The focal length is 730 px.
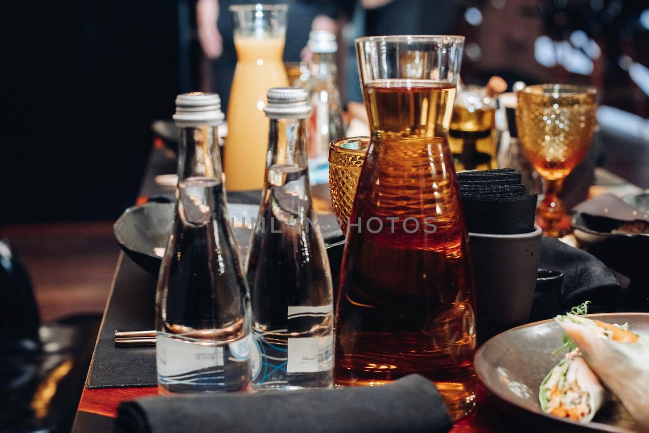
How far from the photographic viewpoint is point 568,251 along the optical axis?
78cm

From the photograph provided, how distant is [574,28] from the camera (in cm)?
556

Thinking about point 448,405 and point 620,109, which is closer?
point 448,405

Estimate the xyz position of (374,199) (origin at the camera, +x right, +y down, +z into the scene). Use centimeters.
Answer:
(4, -1, 56)

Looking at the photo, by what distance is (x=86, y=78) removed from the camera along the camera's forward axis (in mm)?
3599

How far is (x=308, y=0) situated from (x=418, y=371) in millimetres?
2657

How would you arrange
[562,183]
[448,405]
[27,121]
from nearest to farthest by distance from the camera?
[448,405] → [562,183] → [27,121]

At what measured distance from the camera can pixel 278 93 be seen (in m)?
0.49

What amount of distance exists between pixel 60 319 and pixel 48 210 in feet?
7.59

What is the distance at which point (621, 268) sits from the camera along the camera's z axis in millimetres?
778

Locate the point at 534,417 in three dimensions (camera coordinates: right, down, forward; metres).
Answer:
(0.13, 0.13, 0.46)

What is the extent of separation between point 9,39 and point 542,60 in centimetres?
428

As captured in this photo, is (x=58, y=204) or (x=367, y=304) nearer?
(x=367, y=304)

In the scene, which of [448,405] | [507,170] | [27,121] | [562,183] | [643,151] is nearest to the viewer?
[448,405]

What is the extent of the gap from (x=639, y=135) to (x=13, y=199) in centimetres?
443

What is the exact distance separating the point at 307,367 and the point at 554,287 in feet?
0.90

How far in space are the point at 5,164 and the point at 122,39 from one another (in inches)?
33.1

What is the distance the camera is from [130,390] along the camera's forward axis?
602 millimetres

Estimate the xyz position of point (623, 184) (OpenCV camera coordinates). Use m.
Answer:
(0.57, -0.06, 1.39)

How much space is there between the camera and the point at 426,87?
1.77ft

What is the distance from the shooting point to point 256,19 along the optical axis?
3.64ft

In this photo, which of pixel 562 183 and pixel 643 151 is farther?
pixel 643 151

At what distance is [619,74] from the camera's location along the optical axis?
5.74 meters
